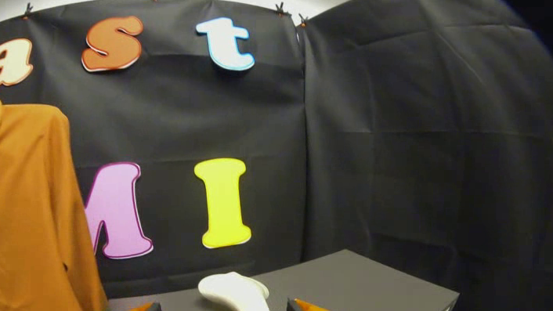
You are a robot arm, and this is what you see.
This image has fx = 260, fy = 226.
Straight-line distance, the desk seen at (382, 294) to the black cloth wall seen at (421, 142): 22.5 inches.
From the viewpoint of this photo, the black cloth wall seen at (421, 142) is 28.7 inches away.
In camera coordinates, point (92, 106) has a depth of 24.3 inches.
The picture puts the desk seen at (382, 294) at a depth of 13.3 inches.
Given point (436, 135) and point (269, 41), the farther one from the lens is point (269, 41).
